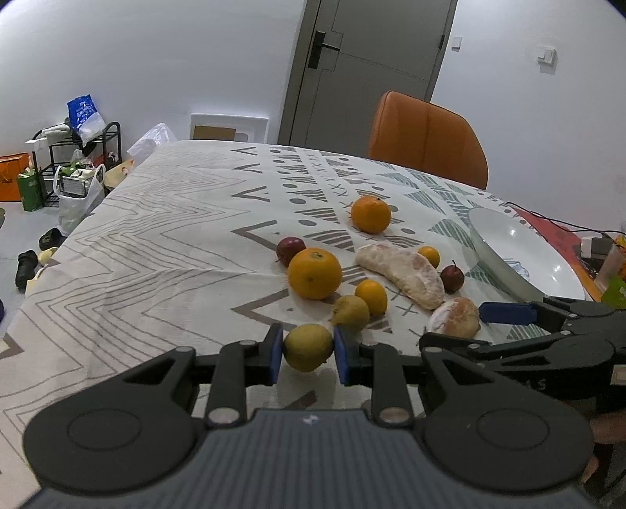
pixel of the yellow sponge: Not in view
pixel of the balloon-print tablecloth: Not in the image
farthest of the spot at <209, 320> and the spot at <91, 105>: The spot at <91, 105>
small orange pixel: <372, 296>
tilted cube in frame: No
